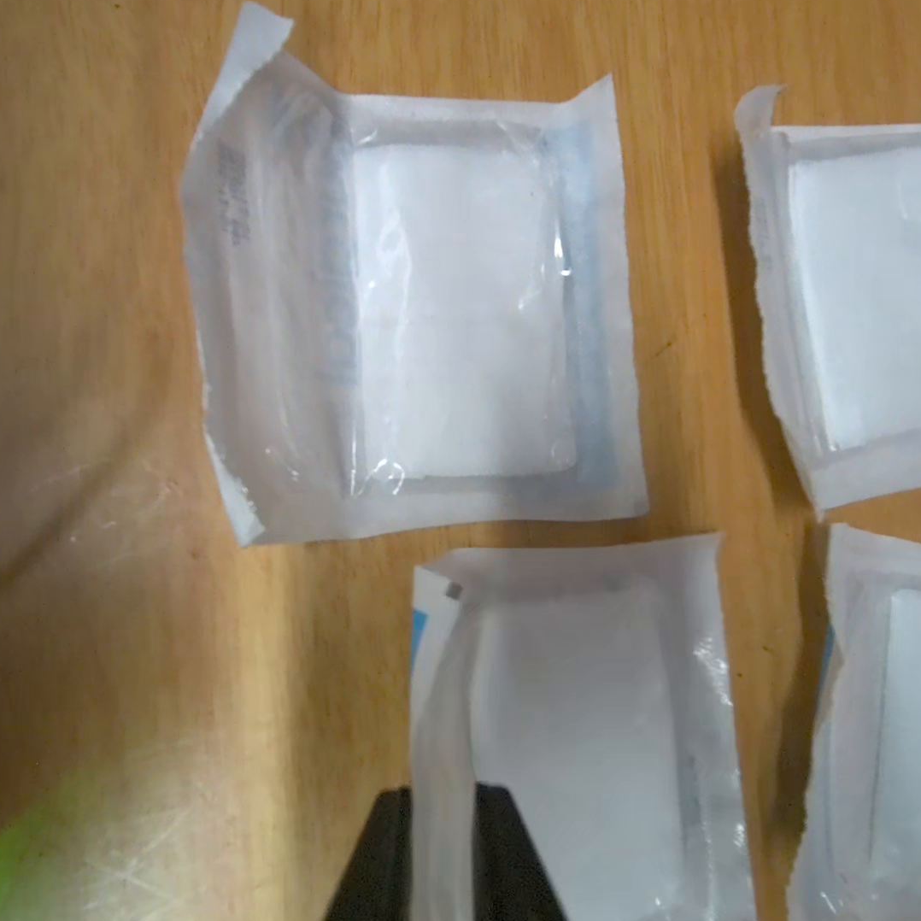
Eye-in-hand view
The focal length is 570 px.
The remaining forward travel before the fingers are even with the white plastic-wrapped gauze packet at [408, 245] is 8 cm.
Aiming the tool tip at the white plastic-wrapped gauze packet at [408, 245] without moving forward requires 1 cm to the left and 8 cm up.
